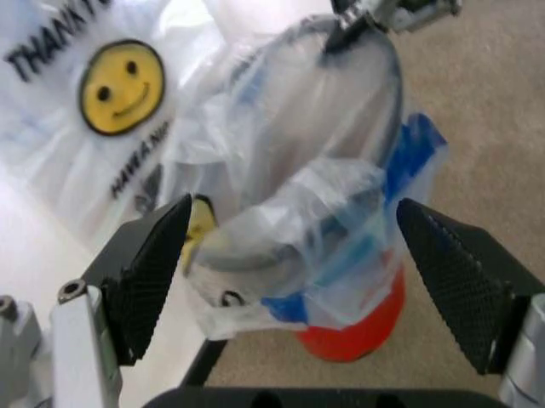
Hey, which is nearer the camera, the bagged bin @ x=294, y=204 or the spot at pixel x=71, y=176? Closer: the bagged bin @ x=294, y=204
